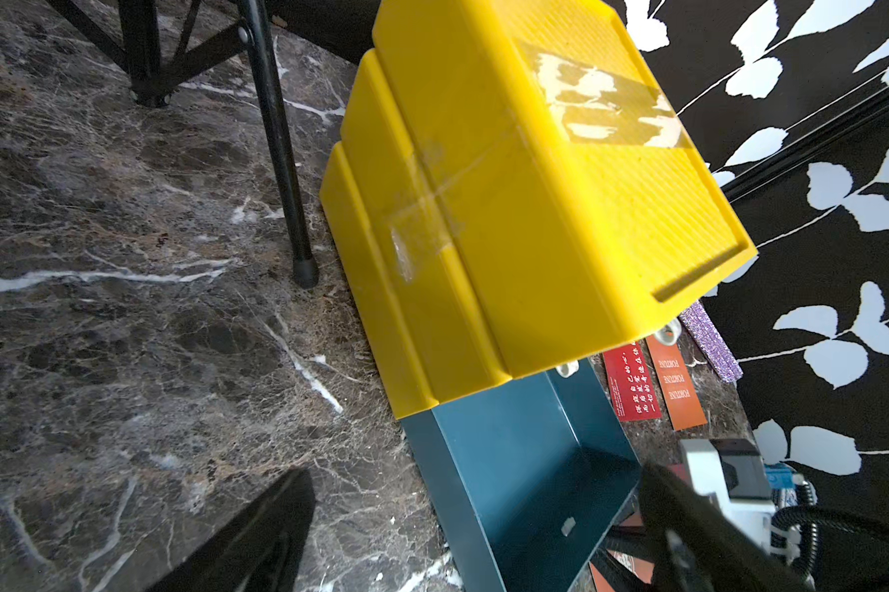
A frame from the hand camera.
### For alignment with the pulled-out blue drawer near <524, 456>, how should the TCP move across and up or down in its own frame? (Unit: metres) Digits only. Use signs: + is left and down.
-0.052, 0.195

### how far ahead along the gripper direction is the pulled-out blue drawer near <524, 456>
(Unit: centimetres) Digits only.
16.1

